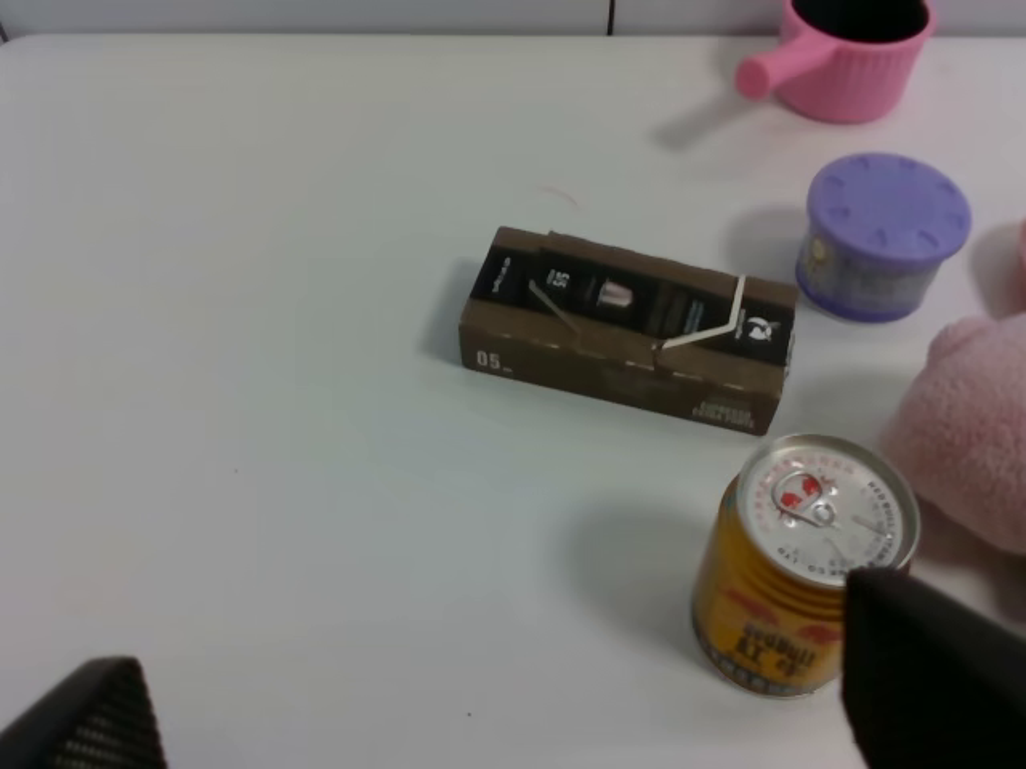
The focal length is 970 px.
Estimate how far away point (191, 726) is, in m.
0.379
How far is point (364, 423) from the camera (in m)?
0.474
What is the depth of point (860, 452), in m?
0.350
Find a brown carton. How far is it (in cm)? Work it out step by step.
Position in the image: (565, 313)
Opposite edges: (472, 293), (788, 363)
Size in the image = √((788 - 472)² + (363 - 293)²) = 324 px
Physical size ≈ 15.5 cm
Depth = focal length × physical size / size in the image = 970 × 15.5 / 324 = 46.4 cm
